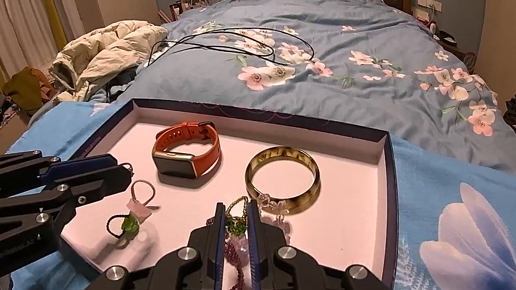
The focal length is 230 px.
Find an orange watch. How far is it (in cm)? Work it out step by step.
Position in the image: (179, 164)
Edges: (151, 151), (220, 149)
Size in pixels = sqrt((220 - 151)**2 + (151 - 149)**2) = 69 px
Physical size ~ 6.3 cm
Depth = focal length * physical size / size in pixels = 230 * 6.3 / 69 = 21.0 cm
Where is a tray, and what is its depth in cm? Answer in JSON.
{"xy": [349, 225], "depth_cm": 15.1}
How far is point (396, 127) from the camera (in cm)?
33.2
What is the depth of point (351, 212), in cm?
15.9
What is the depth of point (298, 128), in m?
0.208
